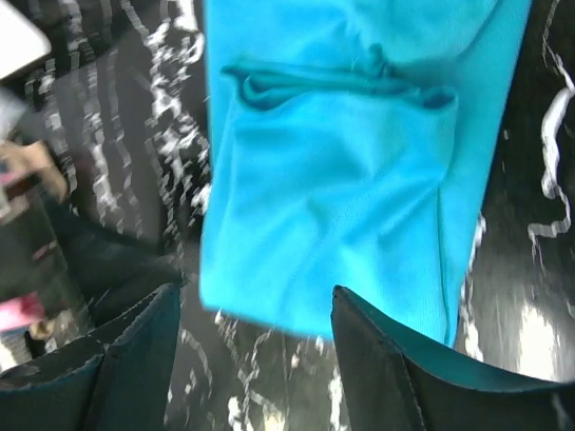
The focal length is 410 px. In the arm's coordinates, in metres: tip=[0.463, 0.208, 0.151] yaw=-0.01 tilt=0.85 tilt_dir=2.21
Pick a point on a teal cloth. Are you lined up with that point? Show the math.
Teal cloth: at (357, 101)
Spot straight below the gripper: (364, 240)
Gap right in the image ≈ -0.007 m
Gap up in the image ≈ 0.077 m
Image right, in the arm's axes = (cos(yaw), sin(yaw)) = (cos(-0.01), sin(-0.01)) = (1.000, -0.010)
Image up, in the arm's axes = (-sin(yaw), cos(yaw)) = (0.010, 1.000)
Move = gap right × image right + gap up × image up = -0.007 × (1.000, -0.010) + 0.077 × (0.010, 1.000) = (-0.006, 0.077) m
Goal = tip + move = (0.463, 0.208) + (-0.006, 0.077) = (0.457, 0.285) m
Distance to move = √((-0.006)² + 0.077²) = 0.077 m
Lined up (within 0.02 m)? 0.077 ≥ 0.02, so no
